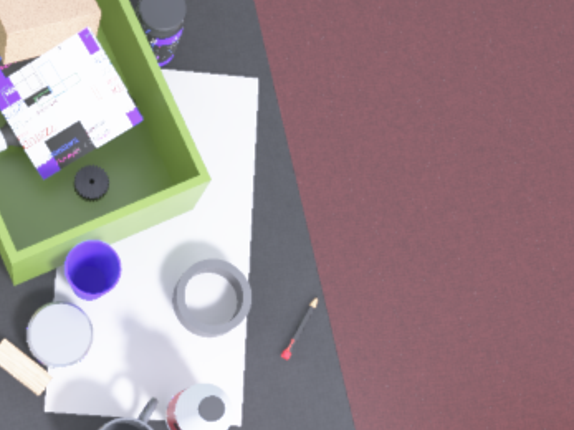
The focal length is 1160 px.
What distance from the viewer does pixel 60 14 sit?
1405mm

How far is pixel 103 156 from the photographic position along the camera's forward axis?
1.544 m

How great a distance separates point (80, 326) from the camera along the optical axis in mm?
1458

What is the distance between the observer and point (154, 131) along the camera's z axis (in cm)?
153.2

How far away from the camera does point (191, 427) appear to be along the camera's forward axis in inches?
53.28

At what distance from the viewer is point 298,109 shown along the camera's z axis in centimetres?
259.8

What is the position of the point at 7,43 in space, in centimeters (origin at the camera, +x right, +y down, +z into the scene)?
(-33.9, -20.9, 138.5)

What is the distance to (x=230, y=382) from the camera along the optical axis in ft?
4.986

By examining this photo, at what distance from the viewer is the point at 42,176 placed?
146.6 cm

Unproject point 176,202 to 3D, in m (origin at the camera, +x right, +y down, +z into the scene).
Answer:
(-0.138, -0.016, 1.437)

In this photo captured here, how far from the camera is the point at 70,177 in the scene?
5.013 ft

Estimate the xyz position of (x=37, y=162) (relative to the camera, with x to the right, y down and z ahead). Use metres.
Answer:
(-0.320, -0.067, 1.463)
